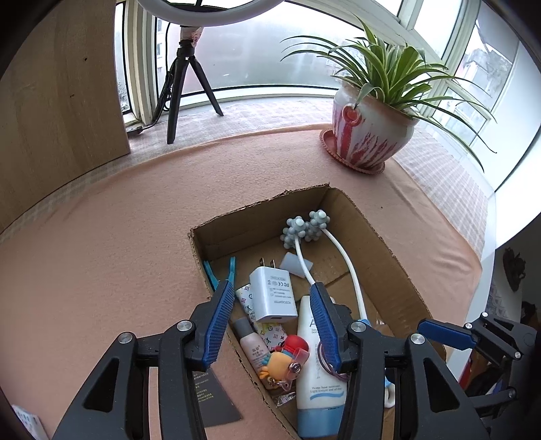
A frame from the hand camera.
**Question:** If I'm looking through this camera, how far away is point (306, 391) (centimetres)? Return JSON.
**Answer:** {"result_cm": 13}

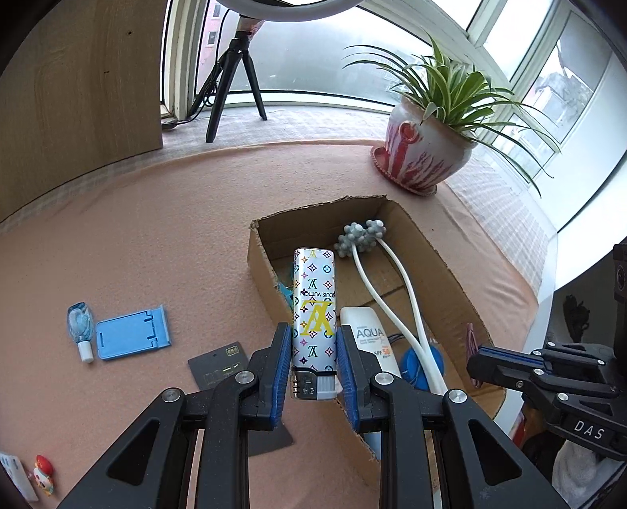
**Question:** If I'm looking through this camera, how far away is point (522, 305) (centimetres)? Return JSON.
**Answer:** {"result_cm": 34}

